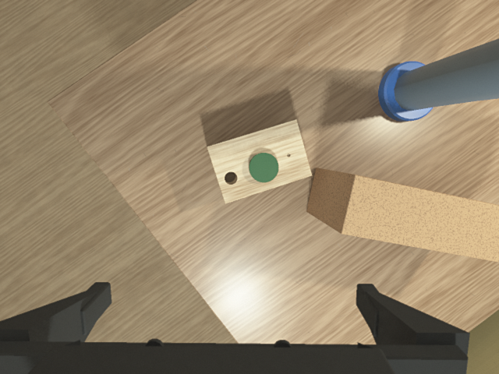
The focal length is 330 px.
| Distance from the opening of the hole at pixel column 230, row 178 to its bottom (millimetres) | 32 mm |
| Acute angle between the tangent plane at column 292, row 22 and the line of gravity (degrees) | 90 deg |
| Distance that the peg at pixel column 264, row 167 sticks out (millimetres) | 8 mm |
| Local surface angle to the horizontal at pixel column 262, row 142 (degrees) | 0 deg |
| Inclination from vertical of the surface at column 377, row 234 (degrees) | 90 deg |
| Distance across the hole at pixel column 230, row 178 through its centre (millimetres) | 18 mm |
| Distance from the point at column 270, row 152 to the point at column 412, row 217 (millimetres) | 197 mm |
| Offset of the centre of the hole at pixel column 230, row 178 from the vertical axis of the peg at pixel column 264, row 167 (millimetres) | 47 mm |
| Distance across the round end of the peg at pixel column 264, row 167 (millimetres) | 41 mm |
